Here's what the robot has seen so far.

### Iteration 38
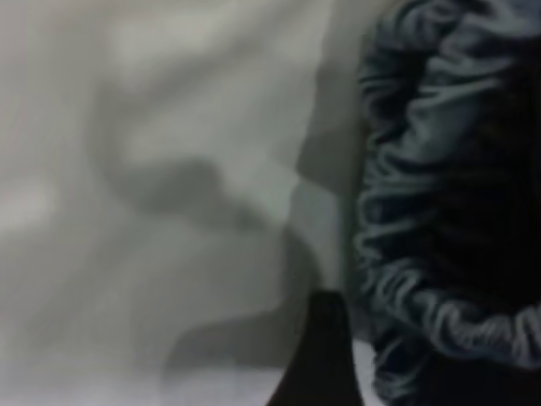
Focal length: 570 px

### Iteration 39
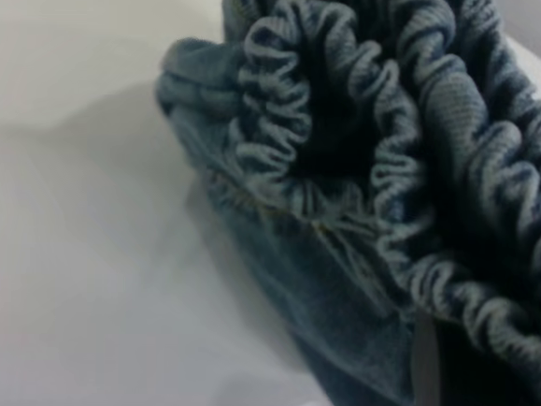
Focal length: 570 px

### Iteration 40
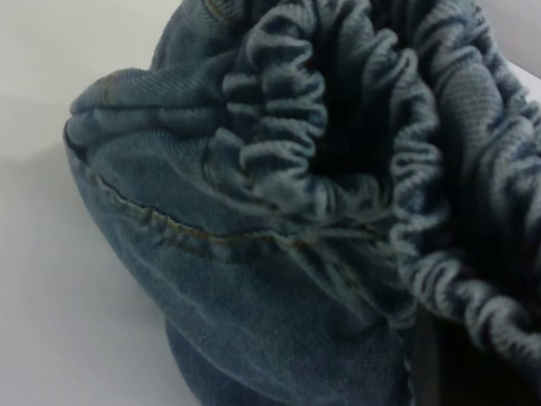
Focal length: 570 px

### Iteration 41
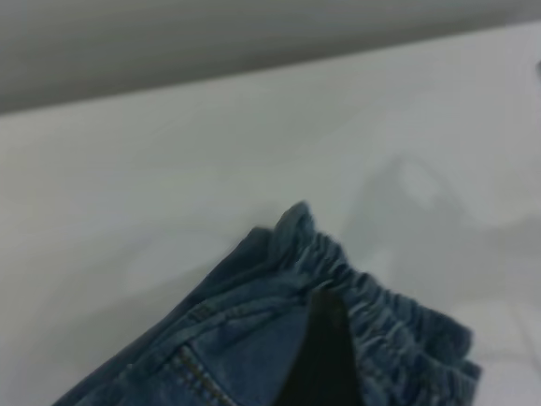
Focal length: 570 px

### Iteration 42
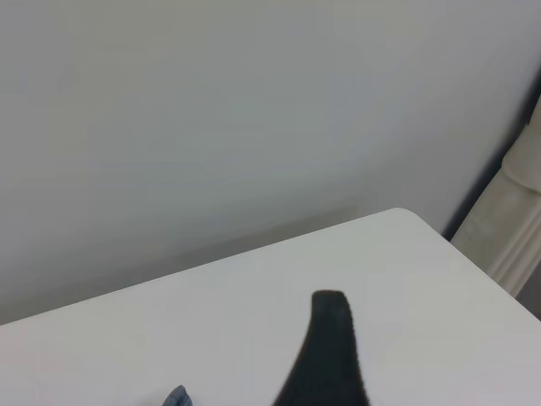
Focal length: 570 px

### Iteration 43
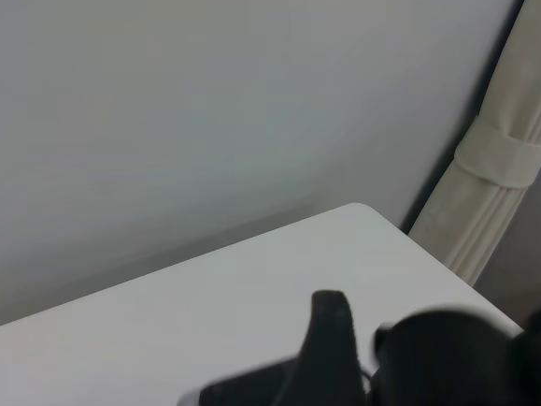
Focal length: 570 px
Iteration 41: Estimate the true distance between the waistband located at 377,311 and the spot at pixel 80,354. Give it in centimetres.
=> 19.8 cm
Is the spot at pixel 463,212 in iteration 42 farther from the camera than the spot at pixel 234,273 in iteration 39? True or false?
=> True
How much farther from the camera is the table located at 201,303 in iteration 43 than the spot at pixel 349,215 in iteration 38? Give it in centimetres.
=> 51.4 cm
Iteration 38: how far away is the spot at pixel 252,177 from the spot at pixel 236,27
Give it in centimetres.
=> 3.0 cm
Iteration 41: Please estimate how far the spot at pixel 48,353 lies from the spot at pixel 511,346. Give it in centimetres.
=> 32.4 cm
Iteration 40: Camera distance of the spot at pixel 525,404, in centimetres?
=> 8.8 cm
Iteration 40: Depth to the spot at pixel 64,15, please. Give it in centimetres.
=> 36.7 cm
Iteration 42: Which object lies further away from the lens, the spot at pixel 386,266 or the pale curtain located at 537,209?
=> The pale curtain located at 537,209
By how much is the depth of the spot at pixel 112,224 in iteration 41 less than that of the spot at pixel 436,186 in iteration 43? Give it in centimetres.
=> 86.2 cm
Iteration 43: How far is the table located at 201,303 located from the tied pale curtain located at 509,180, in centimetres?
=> 73.8 cm
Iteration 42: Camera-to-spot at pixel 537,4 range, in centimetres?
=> 88.7 cm
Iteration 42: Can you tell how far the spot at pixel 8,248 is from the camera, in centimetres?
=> 58.6 cm
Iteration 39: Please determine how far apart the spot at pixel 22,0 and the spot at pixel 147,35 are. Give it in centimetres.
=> 7.3 cm
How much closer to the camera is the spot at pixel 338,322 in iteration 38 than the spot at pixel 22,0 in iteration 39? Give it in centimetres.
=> 21.5 cm
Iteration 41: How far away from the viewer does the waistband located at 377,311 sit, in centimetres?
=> 40.3 cm
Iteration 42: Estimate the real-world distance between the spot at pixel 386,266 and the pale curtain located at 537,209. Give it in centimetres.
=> 52.4 cm
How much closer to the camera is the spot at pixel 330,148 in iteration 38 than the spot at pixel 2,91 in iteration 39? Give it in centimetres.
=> 18.1 cm
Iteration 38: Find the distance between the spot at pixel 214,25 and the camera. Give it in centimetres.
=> 10.6 cm
